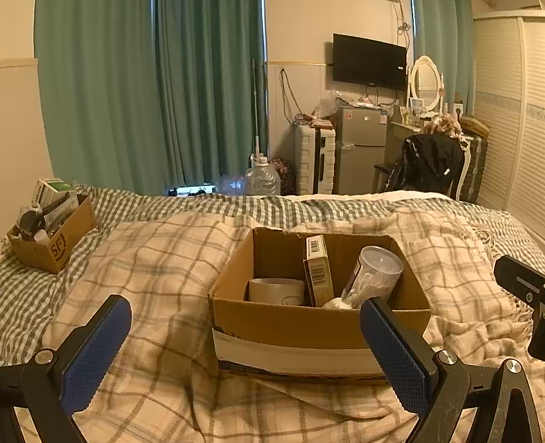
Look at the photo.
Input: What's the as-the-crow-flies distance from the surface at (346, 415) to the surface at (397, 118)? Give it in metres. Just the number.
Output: 2.49
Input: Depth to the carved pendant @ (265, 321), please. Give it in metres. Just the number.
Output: No carved pendant visible.
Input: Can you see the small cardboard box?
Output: Yes.
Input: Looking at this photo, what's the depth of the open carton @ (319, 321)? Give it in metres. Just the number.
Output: 0.23
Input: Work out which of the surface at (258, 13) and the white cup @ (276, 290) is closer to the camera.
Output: white cup @ (276, 290)
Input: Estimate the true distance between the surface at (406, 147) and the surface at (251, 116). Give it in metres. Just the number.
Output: 1.40
